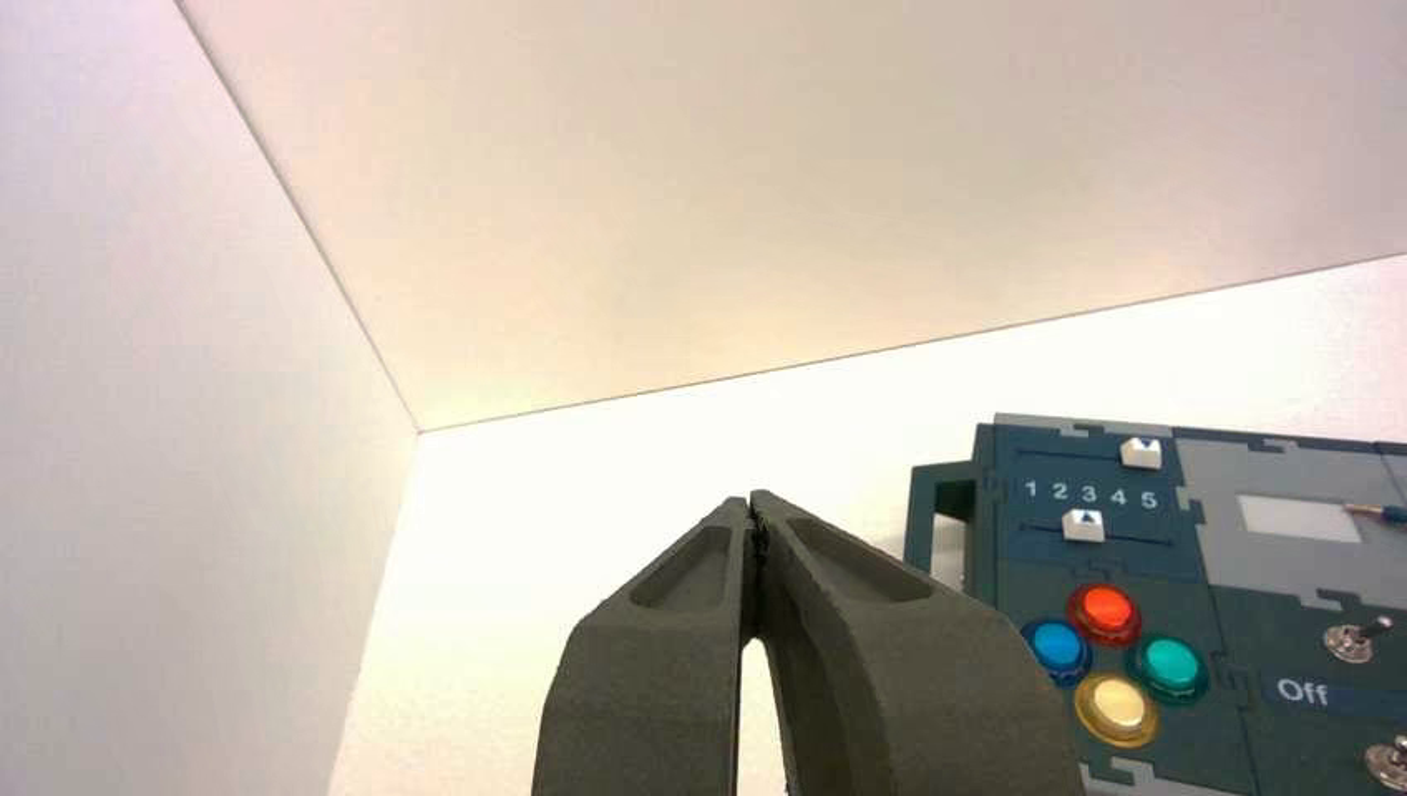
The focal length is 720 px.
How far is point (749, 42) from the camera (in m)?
0.46
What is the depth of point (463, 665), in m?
0.48
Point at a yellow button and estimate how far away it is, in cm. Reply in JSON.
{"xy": [1115, 712], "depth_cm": 30.9}
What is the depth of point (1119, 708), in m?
0.31
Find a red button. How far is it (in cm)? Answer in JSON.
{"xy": [1100, 609], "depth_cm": 34.3}
